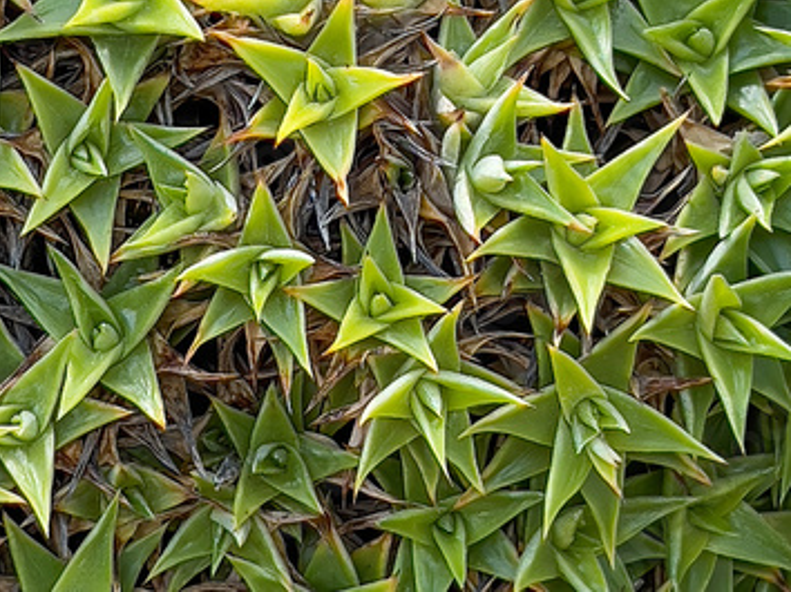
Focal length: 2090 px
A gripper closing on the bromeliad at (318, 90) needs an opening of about 31 mm.
